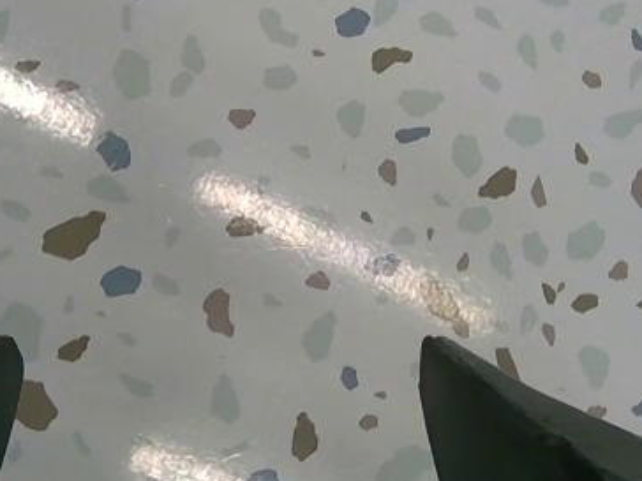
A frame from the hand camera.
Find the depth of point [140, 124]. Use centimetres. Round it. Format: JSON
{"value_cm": 27}
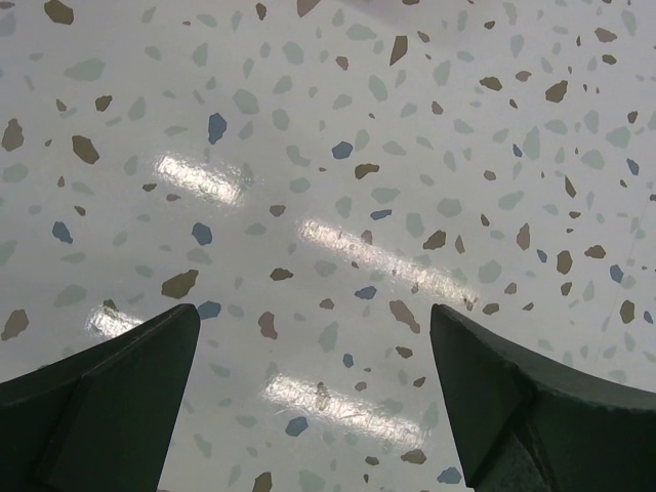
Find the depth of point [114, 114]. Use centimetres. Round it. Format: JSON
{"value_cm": 26}
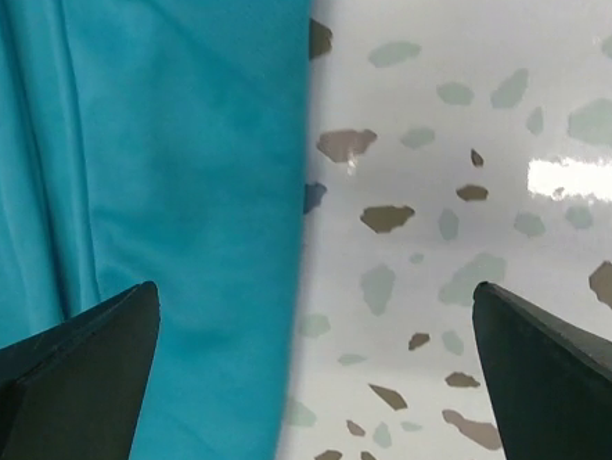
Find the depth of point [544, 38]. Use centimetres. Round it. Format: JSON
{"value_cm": 16}
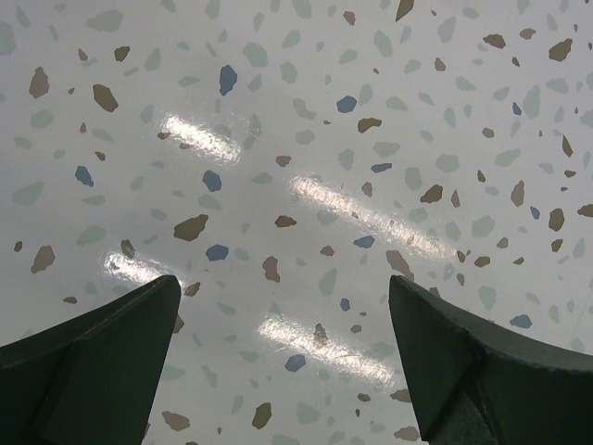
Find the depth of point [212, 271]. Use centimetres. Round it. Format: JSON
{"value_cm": 26}
